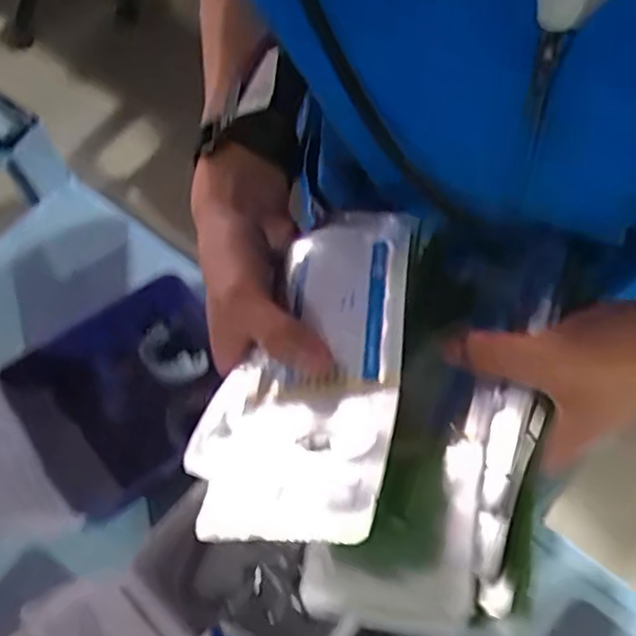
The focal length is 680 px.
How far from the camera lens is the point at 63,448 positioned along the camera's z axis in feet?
1.827

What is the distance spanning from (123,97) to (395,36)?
60.35 inches

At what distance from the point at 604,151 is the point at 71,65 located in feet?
5.231

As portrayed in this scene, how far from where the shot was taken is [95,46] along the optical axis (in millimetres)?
1670

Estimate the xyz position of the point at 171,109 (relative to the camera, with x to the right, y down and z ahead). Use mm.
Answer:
(-382, -545, 1764)

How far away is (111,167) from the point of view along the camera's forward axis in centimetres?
164.6

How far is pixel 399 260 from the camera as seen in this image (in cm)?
34.9

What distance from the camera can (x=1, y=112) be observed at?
0.595 metres

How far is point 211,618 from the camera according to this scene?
1.619 feet

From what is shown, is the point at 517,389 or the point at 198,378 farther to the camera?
the point at 198,378

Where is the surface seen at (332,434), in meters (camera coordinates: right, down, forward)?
(0.007, 0.055, 0.318)

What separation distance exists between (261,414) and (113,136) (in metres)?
1.500

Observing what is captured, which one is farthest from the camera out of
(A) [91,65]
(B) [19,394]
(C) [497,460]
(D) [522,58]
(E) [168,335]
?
(A) [91,65]

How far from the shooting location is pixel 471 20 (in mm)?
326

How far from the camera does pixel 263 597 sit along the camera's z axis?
0.499 m

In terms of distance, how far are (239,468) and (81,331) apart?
289mm

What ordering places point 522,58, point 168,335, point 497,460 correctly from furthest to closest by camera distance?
point 168,335
point 522,58
point 497,460

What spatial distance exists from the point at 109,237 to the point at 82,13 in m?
1.259

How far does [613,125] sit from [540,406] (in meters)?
0.134

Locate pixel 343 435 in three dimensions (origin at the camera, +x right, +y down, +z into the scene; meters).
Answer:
(0.012, 0.055, 0.315)

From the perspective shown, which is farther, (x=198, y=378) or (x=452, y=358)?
(x=198, y=378)

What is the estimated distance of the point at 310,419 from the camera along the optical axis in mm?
328

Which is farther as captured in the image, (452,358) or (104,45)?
(104,45)
